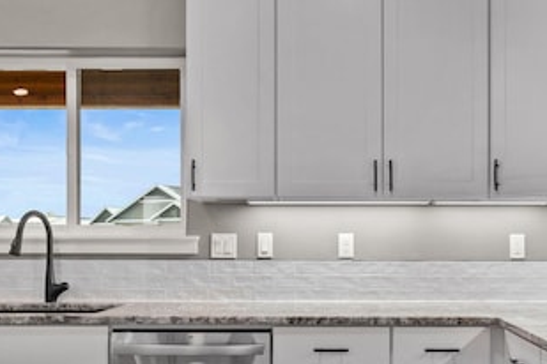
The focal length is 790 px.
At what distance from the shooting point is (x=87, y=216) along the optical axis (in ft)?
12.5

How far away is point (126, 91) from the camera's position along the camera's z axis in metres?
3.85

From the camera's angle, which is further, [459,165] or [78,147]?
[78,147]

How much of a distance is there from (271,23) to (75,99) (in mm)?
1077

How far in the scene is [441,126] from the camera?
10.7 feet

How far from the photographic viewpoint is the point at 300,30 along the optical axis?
3326 millimetres

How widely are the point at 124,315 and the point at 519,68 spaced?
1.83 meters

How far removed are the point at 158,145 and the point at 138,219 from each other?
36cm

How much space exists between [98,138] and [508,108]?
1.89 m

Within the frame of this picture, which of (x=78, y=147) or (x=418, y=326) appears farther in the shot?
(x=78, y=147)

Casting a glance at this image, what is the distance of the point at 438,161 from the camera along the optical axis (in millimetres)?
3245

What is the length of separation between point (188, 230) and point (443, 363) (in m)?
1.35

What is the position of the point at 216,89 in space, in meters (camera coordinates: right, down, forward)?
(-0.23, -0.38, 3.34)

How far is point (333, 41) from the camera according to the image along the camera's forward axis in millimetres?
3310

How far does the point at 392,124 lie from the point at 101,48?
1393 mm

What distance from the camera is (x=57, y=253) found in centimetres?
365

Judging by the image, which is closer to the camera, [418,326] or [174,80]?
[418,326]

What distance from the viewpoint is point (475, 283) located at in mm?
3504

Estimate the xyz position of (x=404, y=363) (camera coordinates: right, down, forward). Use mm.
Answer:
(492, 682, 2913)

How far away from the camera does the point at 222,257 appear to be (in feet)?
11.8

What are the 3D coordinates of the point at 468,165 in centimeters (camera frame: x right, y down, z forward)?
(81, -7, 324)
